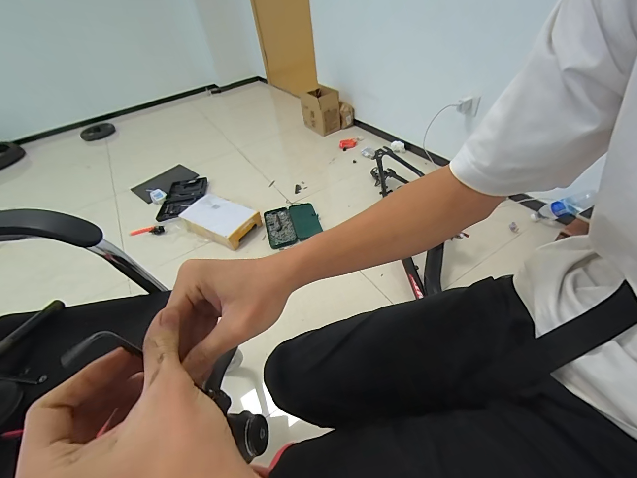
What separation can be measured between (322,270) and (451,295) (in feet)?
0.757

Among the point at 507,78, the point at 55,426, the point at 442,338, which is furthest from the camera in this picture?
the point at 507,78

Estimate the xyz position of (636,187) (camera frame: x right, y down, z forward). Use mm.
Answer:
(222, -36, 198)

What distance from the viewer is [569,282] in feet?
1.029

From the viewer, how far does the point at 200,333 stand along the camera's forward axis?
0.244 metres

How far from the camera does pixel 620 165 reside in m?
0.202

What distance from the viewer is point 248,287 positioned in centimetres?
22.5

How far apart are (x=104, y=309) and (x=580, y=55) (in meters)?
0.713

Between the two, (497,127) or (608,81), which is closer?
(608,81)

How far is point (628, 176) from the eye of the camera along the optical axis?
0.200 meters

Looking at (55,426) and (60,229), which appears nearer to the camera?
(55,426)

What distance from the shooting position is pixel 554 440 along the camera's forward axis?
258 millimetres

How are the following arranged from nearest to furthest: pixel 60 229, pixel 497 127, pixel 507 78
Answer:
pixel 497 127 < pixel 60 229 < pixel 507 78

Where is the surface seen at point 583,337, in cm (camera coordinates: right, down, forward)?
(24.7, 9.2, 26.4)

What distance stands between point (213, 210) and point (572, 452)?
1.326 m

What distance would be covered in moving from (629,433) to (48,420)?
413 mm

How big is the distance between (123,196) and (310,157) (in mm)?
1086

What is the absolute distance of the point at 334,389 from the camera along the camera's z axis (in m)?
0.362

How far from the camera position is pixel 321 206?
142.1cm

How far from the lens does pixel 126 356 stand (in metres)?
0.177

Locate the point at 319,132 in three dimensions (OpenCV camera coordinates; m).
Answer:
(0.009, -0.726, 1.939)

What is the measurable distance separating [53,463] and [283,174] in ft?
5.112
